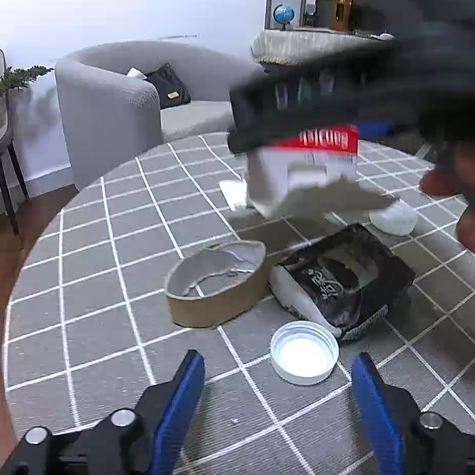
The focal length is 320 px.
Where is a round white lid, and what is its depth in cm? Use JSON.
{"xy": [303, 348], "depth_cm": 14.2}
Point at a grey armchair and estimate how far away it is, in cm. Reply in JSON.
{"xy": [114, 119], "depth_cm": 70.7}
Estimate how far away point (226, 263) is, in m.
0.180
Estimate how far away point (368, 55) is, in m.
0.067
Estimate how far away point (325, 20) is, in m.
1.272
